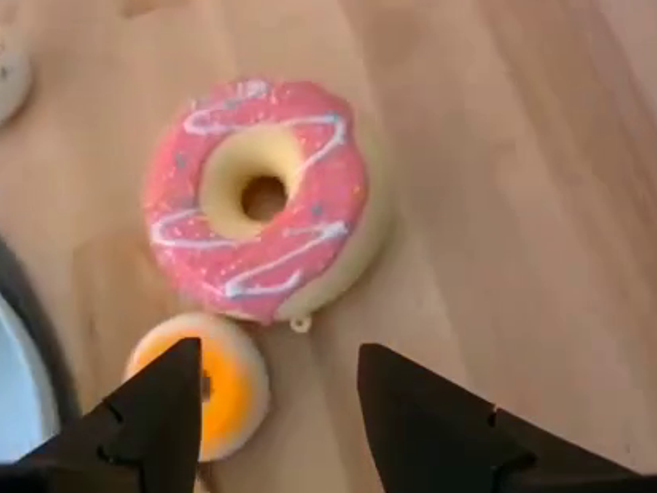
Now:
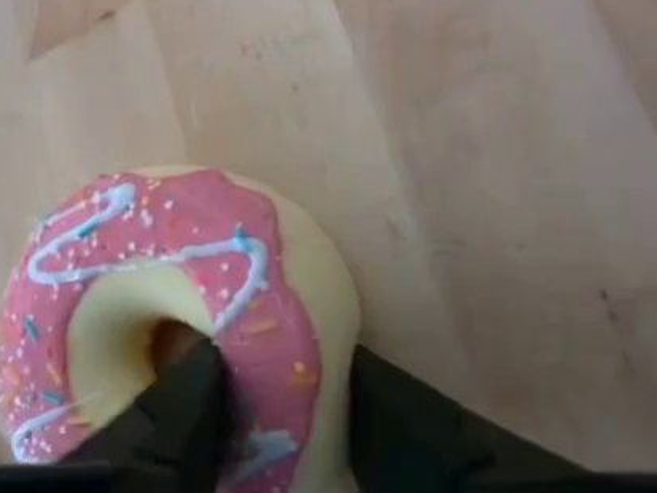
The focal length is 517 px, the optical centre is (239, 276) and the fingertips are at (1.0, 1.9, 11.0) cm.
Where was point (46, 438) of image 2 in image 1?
[179, 226]
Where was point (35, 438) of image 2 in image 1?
[170, 226]
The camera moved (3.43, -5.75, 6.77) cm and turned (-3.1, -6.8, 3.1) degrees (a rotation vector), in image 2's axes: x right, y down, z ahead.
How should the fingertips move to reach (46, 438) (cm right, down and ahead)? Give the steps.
Same point in image 1: (179, 226)
Lens distortion: small
Without the rotation = (179, 226) rotated by (3.1, 6.8, -3.1) degrees = (237, 200)
Parallax in y = 200 − 438 = -238 px
Pixels from centre = 200 − 276 = -76 px
Depth = (focal length × move down − pixels from centre × move ahead) / parallax = (517 × (-5.75) − (-76) × 6.77) / (-238) = (-2972.75 − (-514.52)) / (-238) = -2458.23 / (-238) = 10.3 cm
Right of the camera = (x − centre x) × depth / focal length = (46 − 239) × 10.3 / 517 = -3.8 cm
Down from the camera = (y − centre y) × depth / focal length = (438 − 276) × 10.3 / 517 = 3.2 cm
From the fingertips = (right, down, depth) − fingertips = (-3.8, 3.2, 10.3) − (1.0, 1.9, 11.0) = (-4.8, 1.3, -0.7) cm
Between the fingers? maybe
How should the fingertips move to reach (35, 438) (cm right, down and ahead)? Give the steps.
Same point in image 1: (170, 226)
Lens distortion: small
Without the rotation = (170, 226) rotated by (3.1, 6.8, -3.1) degrees = (228, 200)
Parallax in y = 200 − 438 = -238 px
Pixels from centre = 200 − 276 = -76 px
Depth = (focal length × move down − pixels from centre × move ahead) / parallax = (517 × (-5.75) − (-76) × 6.77) / (-238) = (-2972.75 − (-514.52)) / (-238) = -2458.23 / (-238) = 10.3 cm
Right of the camera = (x − centre x) × depth / focal length = (35 − 239) × 10.3 / 517 = -4.1 cm
Down from the camera = (y − centre y) × depth / focal length = (438 − 276) × 10.3 / 517 = 3.2 cm
From the fingertips = (right, down, depth) − fingertips = (-4.1, 3.2, 10.3) − (1.0, 1.9, 11.0) = (-5.1, 1.3, -0.7) cm
Between the fingers? no
